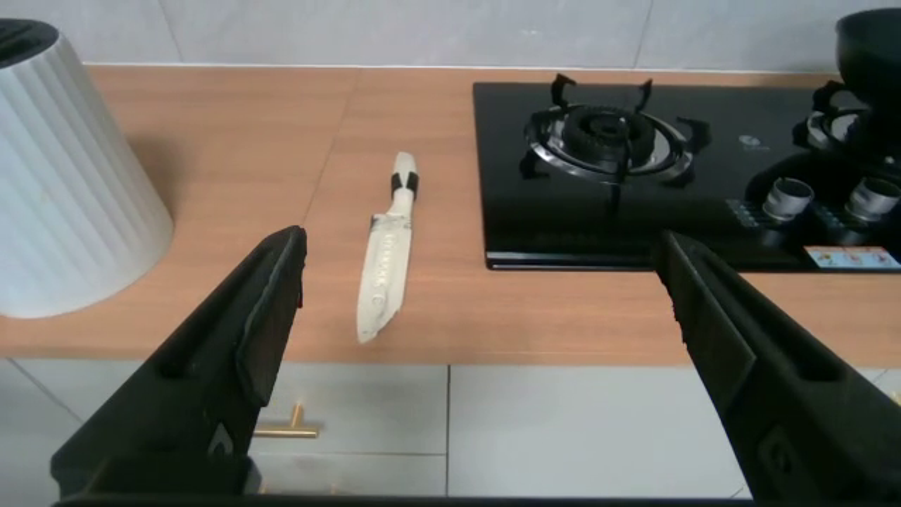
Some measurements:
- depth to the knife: 16 inches
